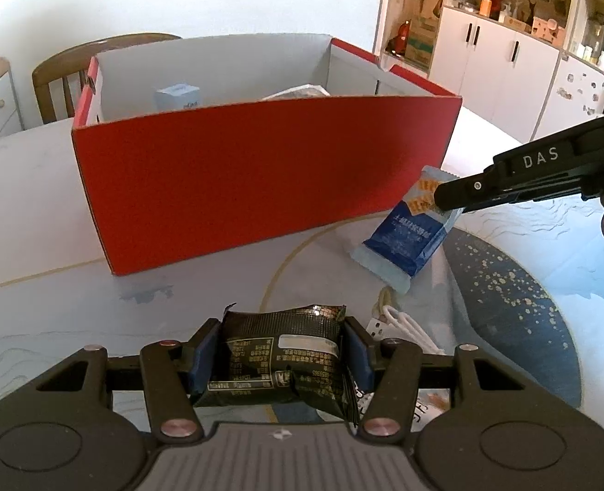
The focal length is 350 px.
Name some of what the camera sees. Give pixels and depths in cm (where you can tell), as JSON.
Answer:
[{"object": "blue-and-white cracker packet", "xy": [412, 231], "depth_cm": 22.3}, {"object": "red cardboard box", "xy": [265, 176], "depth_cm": 20.6}, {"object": "dark snack packet", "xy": [284, 360], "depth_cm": 12.0}, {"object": "wooden chair", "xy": [63, 69], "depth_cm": 67.5}, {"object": "coiled white cable", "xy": [404, 323]}, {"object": "glass-topped table", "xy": [8, 268]}]

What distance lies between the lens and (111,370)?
0.265ft

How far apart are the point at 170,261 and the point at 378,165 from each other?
16.1 cm

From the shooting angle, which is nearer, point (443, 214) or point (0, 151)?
point (443, 214)

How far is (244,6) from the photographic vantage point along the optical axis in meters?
0.888

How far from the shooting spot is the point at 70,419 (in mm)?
52

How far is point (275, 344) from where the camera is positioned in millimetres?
123

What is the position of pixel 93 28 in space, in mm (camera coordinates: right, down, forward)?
(-595, -637, 721)

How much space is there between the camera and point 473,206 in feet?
0.640

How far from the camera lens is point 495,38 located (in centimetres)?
166.0

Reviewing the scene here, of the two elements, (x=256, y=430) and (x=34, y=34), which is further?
(x=34, y=34)

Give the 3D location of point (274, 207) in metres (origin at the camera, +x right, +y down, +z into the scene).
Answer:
(-0.018, -0.026, 0.229)

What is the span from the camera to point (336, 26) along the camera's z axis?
1062 millimetres

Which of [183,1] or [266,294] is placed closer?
[266,294]

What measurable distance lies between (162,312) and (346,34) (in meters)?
1.248

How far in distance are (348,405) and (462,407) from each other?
0.064 meters

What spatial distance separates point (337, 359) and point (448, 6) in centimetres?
271.4

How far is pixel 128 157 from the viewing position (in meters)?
0.157
